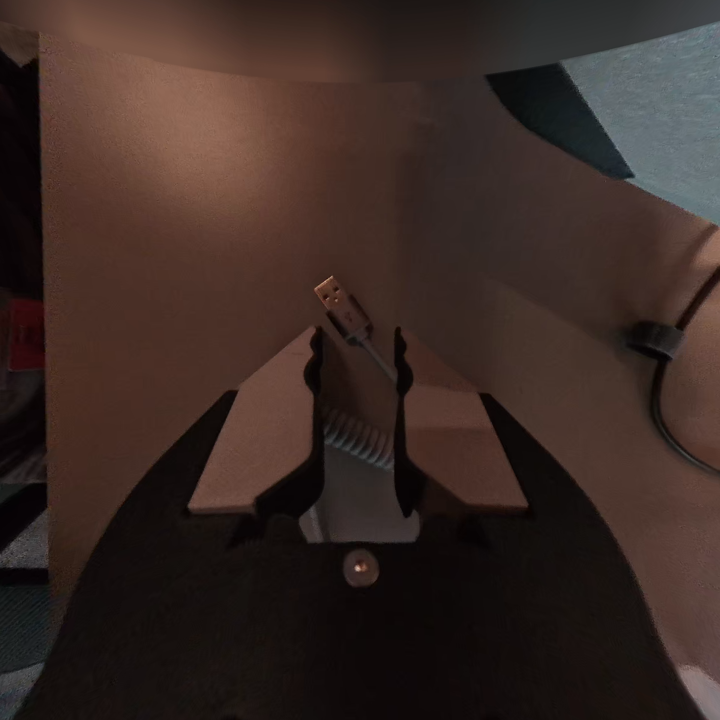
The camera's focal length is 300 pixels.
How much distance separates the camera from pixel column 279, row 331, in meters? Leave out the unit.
0.154
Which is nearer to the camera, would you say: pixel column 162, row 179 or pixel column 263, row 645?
pixel column 263, row 645
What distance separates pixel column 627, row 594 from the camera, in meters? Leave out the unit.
0.050
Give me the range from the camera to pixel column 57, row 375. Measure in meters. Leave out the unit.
0.147
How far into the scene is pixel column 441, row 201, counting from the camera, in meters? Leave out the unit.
0.151
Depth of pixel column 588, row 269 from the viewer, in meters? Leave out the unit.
0.161
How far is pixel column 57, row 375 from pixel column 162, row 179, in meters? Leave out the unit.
0.107
